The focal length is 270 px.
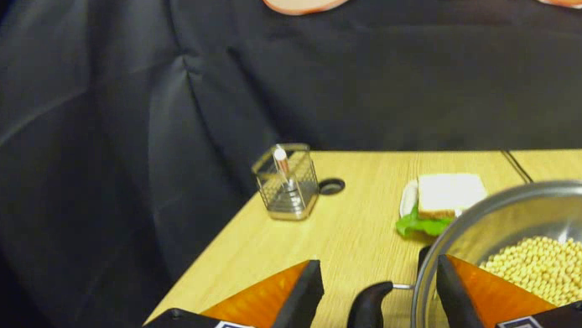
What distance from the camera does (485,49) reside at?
1.196 feet

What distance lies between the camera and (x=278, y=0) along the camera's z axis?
458mm

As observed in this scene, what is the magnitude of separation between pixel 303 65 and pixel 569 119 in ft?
2.15

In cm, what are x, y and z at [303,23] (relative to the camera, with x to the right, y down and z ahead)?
(0.7, -32.9, 48.6)

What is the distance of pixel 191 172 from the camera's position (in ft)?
2.23

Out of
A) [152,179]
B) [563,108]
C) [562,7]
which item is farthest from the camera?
[152,179]

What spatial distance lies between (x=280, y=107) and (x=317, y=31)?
24.8cm

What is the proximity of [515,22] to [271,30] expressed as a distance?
52.1 cm

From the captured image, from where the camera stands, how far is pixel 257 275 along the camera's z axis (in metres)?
0.37

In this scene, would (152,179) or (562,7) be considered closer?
(562,7)

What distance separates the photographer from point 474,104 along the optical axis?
0.45 m

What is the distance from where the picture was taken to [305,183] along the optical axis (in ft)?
1.52

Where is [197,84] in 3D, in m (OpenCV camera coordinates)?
(-0.268, -0.231, 0.665)

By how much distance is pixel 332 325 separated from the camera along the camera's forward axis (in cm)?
26.2

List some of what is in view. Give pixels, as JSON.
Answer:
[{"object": "wire-mesh holder", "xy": [285, 184]}, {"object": "plate", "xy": [409, 199]}]

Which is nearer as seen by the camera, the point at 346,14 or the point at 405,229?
the point at 405,229

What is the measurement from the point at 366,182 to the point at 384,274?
24.2 centimetres

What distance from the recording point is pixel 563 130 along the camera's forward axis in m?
0.36
